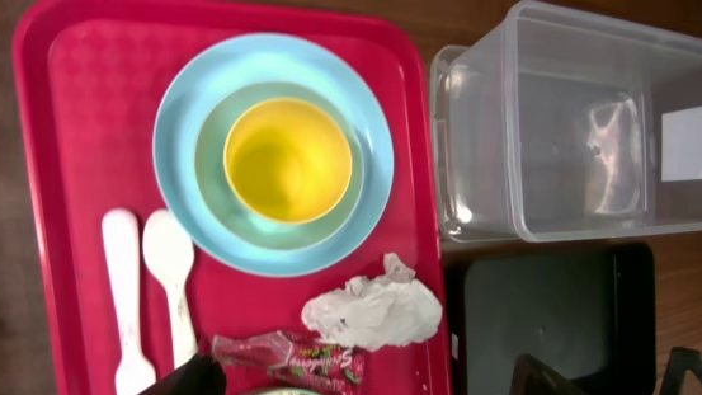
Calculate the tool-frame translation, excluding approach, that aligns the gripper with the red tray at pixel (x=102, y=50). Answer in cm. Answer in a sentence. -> It's 19 centimeters left and 6 centimeters up in the gripper's frame.
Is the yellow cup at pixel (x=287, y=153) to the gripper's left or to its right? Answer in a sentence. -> The yellow cup at pixel (x=287, y=153) is positioned to the gripper's left.
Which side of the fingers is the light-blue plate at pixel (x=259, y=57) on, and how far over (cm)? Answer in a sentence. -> I need to move sideways to line up with the light-blue plate at pixel (x=259, y=57), and the move is 8 centimeters left.
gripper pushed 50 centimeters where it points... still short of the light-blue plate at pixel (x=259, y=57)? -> Nope.
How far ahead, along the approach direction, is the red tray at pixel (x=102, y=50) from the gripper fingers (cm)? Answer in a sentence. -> The forward distance from the fingertips along the gripper's pointing direction to the red tray at pixel (x=102, y=50) is 24 centimeters.
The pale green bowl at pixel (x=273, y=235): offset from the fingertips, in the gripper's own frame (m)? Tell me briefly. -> Shift 0.07 meters left, 0.07 meters down and 0.22 meters forward.
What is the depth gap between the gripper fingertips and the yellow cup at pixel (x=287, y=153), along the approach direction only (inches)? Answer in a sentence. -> The along-axis distance from the fingertips to the yellow cup at pixel (x=287, y=153) works out to 10 inches.
